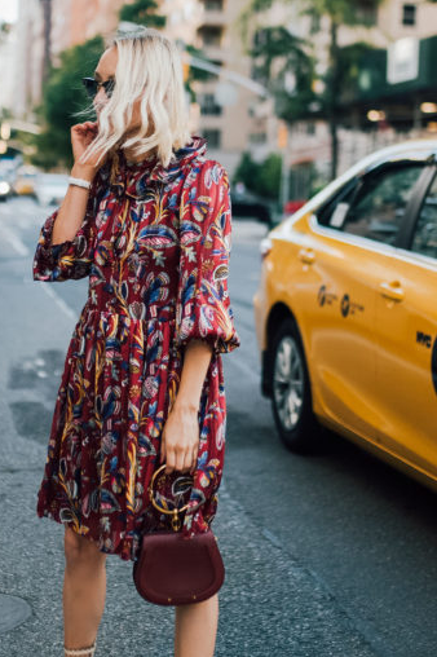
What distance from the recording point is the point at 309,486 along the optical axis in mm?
6250

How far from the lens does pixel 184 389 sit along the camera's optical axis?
2.98 metres

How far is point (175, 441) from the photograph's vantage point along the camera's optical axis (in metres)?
2.96

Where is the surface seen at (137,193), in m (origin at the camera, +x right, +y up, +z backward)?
(-0.20, 0.34, -3.07)

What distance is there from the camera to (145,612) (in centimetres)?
441

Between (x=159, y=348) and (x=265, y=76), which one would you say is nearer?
(x=159, y=348)

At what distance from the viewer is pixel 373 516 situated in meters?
5.75

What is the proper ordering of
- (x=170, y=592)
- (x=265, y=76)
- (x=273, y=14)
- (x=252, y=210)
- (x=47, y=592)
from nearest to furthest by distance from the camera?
1. (x=170, y=592)
2. (x=47, y=592)
3. (x=265, y=76)
4. (x=252, y=210)
5. (x=273, y=14)

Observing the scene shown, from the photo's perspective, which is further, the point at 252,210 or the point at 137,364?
the point at 252,210

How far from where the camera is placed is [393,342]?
5.42m

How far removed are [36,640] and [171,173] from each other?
1825mm

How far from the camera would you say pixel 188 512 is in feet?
9.95

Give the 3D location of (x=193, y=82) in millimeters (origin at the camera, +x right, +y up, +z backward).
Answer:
(-1566, 15288, -75203)

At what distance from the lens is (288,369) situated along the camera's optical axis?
6.84 meters

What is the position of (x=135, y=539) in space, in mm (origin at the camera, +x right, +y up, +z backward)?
(-211, -533, -3079)

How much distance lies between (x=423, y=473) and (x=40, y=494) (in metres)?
2.34

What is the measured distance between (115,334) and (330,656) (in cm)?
157

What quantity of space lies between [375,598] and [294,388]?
88.8 inches

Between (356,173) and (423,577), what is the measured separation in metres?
2.52

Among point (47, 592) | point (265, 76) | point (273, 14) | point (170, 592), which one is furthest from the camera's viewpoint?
point (273, 14)

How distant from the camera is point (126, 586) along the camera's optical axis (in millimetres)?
4715

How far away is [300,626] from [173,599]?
1450 millimetres

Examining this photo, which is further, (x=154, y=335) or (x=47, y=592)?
(x=47, y=592)
